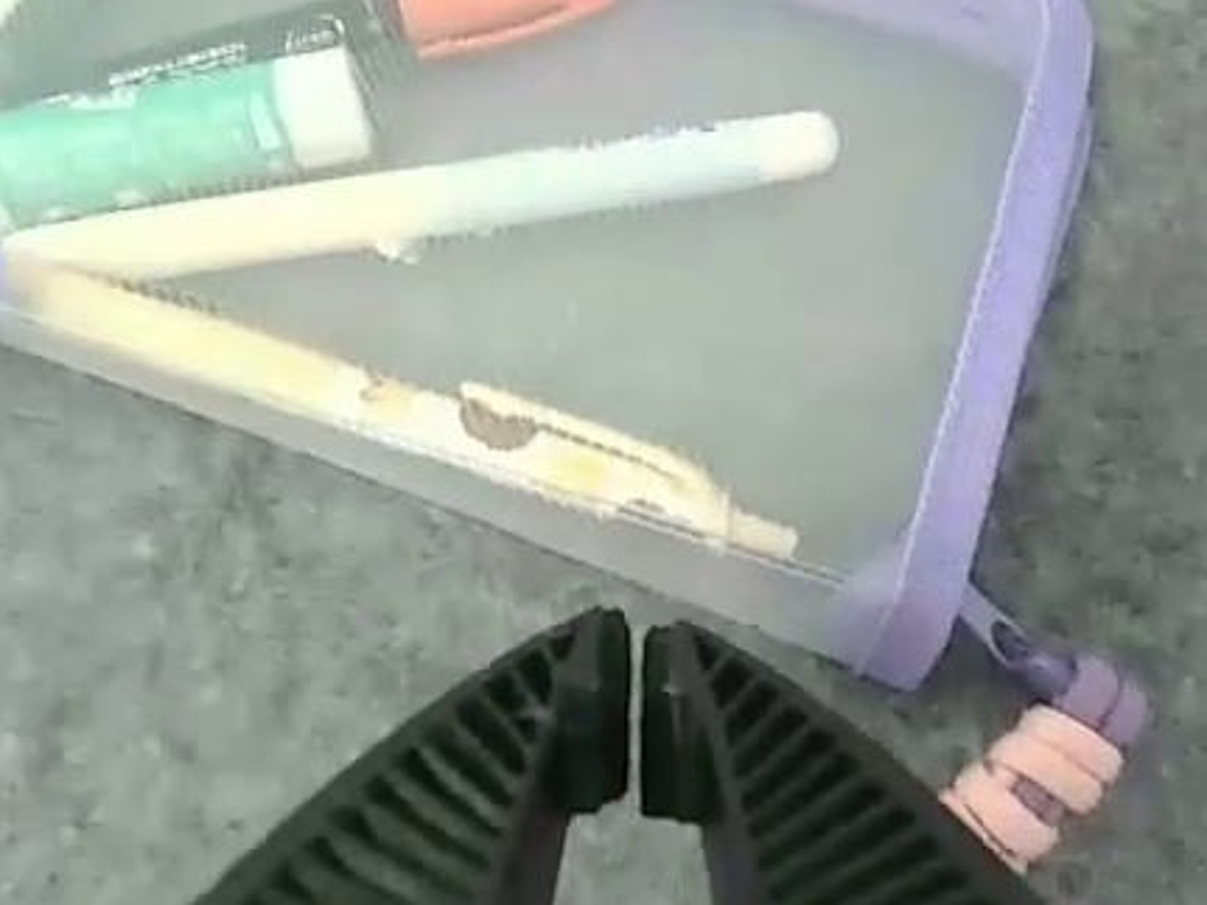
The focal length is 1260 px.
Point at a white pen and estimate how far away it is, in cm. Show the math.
Position in the image: (463, 197)
Opposite edges: (43, 265), (838, 149)
Size in pixels = √((838 - 43)² + (265 - 149)²) = 803 px
True size ≈ 14.1 cm
Distance from the camera = focal length · true size / size in pixels = 1260 · 14.1 / 803 = 22.1 cm
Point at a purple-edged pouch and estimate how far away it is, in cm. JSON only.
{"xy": [802, 337], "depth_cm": 22.0}
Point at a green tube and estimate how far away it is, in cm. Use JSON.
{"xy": [130, 144], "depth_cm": 22.7}
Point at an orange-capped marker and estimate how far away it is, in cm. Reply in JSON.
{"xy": [382, 21], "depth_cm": 23.9}
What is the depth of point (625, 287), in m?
0.223
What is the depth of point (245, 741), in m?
0.198
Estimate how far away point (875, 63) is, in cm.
23.8
